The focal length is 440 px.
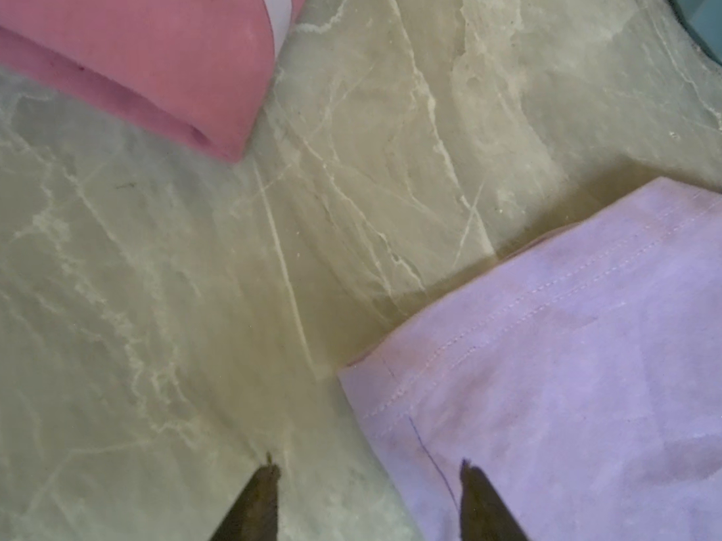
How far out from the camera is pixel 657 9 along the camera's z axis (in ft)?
0.723

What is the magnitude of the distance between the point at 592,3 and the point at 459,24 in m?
0.080

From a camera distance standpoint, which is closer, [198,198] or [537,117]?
[198,198]

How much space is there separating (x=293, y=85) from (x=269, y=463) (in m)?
0.115

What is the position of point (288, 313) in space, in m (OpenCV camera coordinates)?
(-0.023, 0.012, 0.139)

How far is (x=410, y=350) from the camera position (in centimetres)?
15.0

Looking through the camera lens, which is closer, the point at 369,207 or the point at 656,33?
the point at 369,207

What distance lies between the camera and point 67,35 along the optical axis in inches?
3.96

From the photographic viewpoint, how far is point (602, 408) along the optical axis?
0.553 ft

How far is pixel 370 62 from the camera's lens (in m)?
0.162

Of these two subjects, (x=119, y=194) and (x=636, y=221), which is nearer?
(x=119, y=194)

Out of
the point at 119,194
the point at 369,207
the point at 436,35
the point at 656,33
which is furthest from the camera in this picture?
the point at 656,33

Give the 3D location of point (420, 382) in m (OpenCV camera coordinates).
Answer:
(0.020, 0.034, 0.149)

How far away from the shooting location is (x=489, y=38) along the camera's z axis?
0.597 ft

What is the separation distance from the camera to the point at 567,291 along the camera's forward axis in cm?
16.7

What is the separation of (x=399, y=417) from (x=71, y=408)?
3.67 inches

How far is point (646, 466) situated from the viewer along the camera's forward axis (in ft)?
0.565

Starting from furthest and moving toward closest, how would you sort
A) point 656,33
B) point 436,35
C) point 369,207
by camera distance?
point 656,33 → point 436,35 → point 369,207

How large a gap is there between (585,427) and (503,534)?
10.9 centimetres

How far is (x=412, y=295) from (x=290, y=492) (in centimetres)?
6.8

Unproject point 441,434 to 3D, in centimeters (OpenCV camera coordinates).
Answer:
(2.7, 5.0, 14.9)

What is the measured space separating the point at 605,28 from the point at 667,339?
13.8 centimetres

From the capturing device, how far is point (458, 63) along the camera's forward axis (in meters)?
0.175
